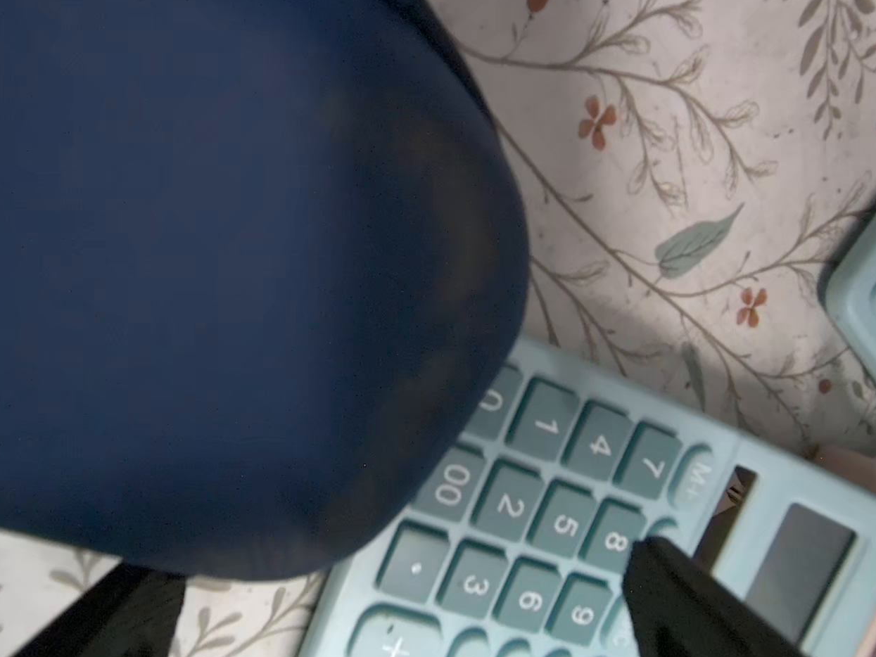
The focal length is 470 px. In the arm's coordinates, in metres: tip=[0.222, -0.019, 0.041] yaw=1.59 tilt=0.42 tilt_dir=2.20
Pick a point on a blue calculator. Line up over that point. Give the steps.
Blue calculator: pixel (471, 618)
Where the gripper would land: (372, 508)
Offset right in the picture ≈ 0.025 m
Offset up in the picture ≈ -0.034 m
Picture right, in the arm's axes = (cos(yaw), sin(yaw)) = (cos(1.59), sin(1.59)) = (-0.019, 1.000)
Picture up, in the arm's axes = (-sin(yaw), cos(yaw)) = (-1.000, -0.019)
Move = offset right × picture right + offset up × picture up = 0.025 × (-0.019, 1.000) + (-0.034) × (-1.000, -0.019) = (0.034, 0.026) m
Goal = tip + move = (0.222, -0.019) + (0.034, 0.026) = (0.256, 0.007) m
Length of the move = √(0.034² + 0.026²) = 0.043 m
Lined up before moving (within 0.02 m)? 0.043 ≥ 0.02, so no
